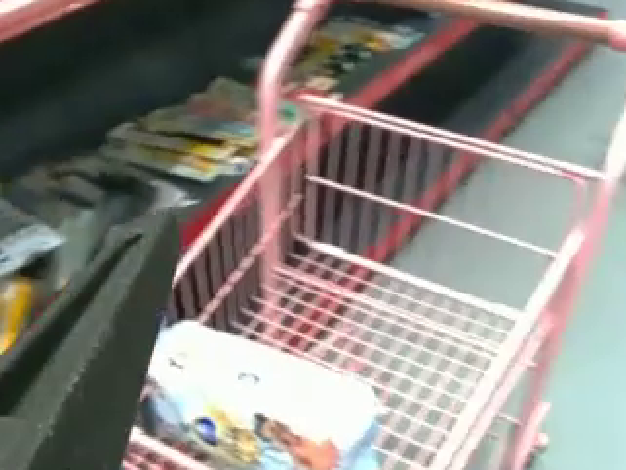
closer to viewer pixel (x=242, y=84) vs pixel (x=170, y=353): Pixel (x=170, y=353).
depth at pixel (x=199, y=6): 1.27 meters.
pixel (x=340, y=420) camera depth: 0.56 meters.
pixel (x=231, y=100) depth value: 1.30 meters.
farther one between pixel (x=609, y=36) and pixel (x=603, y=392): Pixel (x=603, y=392).
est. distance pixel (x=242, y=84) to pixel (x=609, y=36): 0.83 meters.
